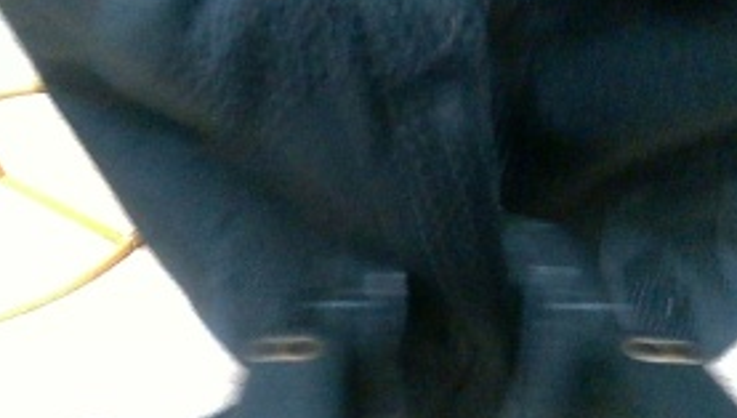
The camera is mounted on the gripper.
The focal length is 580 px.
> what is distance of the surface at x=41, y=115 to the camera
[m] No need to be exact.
0.30 m.
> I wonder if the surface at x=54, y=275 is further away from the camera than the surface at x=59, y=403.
Yes.
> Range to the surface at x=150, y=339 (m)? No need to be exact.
0.20 m.
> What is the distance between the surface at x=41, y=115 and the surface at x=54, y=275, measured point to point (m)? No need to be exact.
0.12 m.
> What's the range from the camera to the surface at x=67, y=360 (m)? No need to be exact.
0.19 m.
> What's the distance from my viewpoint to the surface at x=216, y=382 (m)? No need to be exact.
0.19 m.
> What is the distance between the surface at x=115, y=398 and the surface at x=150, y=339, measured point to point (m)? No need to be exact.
0.02 m.
